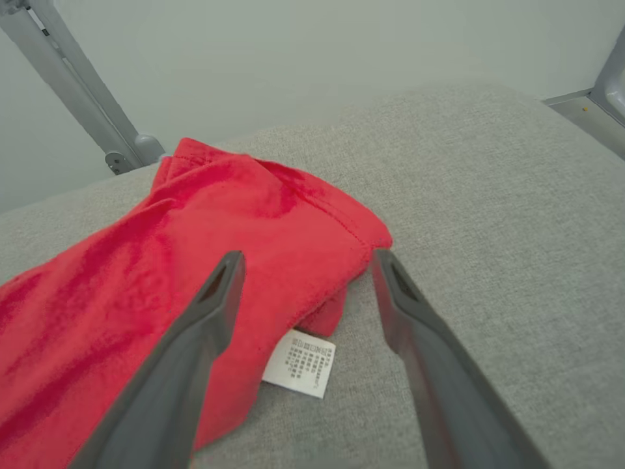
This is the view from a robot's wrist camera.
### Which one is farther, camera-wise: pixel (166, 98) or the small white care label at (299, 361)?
Pixel (166, 98)

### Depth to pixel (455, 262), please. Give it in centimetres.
18.6 cm

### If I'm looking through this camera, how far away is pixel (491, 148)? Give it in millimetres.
245 mm

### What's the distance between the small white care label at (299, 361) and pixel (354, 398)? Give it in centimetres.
3.1 cm

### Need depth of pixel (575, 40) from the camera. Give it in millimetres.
629 mm

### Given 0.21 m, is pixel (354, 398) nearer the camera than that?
Yes

